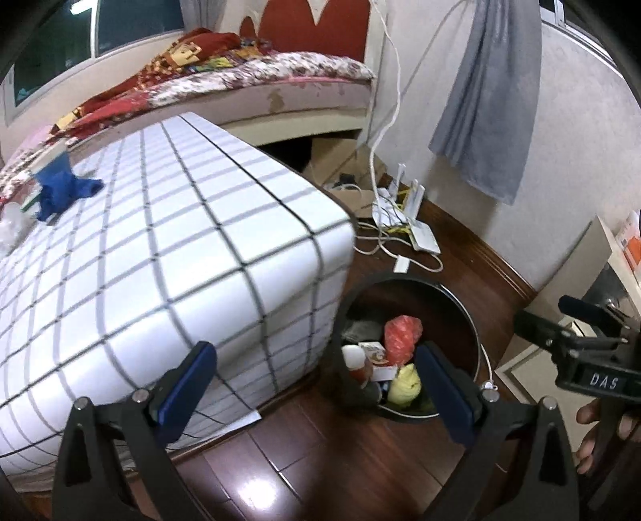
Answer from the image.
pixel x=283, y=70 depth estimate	21.6 inches.
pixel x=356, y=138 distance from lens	36.5 inches.
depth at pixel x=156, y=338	4.1 inches.
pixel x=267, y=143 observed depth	27.3 inches.
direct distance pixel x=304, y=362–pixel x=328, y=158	34.4 inches.
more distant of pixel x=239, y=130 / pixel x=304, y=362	Pixel x=239, y=130.
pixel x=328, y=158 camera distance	36.6 inches.
